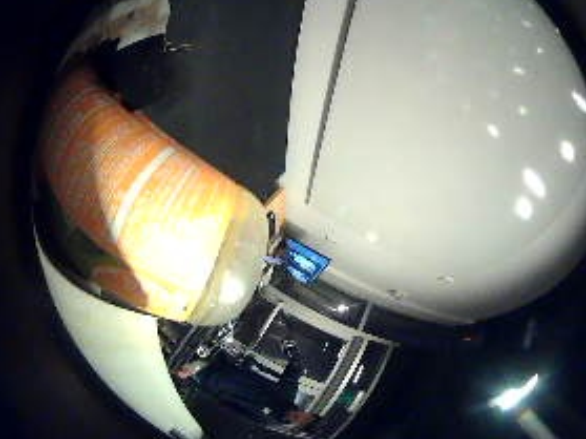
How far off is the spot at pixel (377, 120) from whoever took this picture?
398 mm.
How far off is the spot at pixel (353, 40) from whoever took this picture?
247 mm.
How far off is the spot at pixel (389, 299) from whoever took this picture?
1548 mm.
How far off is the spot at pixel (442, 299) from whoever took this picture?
1045 mm.
